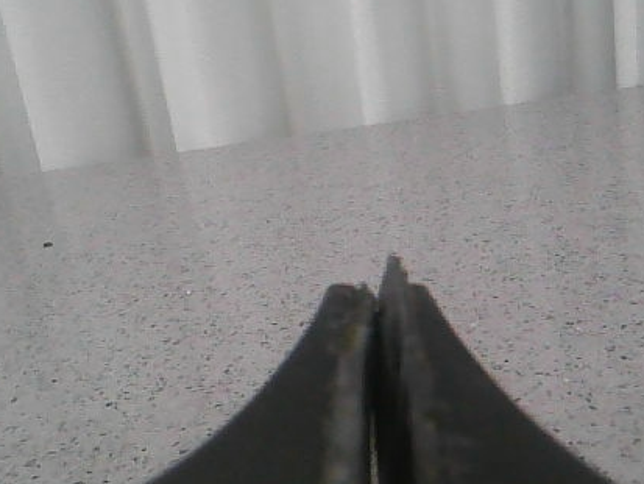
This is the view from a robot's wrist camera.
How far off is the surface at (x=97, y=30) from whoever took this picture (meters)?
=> 0.704 m
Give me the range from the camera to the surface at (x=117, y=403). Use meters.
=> 0.336 m
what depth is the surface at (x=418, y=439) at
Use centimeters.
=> 8.0 cm
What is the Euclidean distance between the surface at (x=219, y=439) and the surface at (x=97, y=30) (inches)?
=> 27.2 in
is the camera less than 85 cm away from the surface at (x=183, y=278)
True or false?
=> True
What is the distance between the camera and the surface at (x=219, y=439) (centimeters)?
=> 7.7 cm
